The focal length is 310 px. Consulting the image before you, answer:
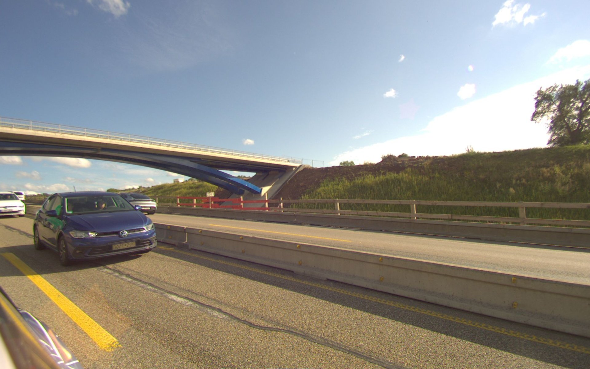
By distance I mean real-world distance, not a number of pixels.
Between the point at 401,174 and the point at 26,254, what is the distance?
1864 inches

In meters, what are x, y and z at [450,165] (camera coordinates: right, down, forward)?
(23.67, -2.56, 45.41)

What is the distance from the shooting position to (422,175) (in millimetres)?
45794

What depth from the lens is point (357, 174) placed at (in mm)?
54598

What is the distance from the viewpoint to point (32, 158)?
3951 centimetres

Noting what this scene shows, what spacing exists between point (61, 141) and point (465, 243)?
4103cm

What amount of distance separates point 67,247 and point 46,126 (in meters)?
35.4

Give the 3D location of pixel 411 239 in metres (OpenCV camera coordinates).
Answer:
(3.80, 1.69, 9.59)

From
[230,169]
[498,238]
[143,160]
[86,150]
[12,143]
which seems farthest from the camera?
[230,169]

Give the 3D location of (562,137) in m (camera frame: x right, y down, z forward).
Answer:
(45.83, -7.44, 51.58)

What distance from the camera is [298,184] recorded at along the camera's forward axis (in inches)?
2371

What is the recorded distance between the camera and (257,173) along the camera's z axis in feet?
225

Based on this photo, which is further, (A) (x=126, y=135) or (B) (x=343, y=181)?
(B) (x=343, y=181)

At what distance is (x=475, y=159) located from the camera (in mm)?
44162

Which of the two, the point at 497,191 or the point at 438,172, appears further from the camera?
the point at 438,172

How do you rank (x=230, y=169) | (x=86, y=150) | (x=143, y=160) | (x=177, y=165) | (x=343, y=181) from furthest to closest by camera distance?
1. (x=230, y=169)
2. (x=343, y=181)
3. (x=177, y=165)
4. (x=143, y=160)
5. (x=86, y=150)

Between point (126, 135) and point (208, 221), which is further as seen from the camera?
point (126, 135)

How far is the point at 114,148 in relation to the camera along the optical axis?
1548 inches

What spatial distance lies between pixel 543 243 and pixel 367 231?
16.8 feet

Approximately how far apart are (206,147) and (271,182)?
67.4 feet

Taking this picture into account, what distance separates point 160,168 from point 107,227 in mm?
47453

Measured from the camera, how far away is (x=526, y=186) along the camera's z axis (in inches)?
1395

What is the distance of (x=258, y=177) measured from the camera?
73029mm
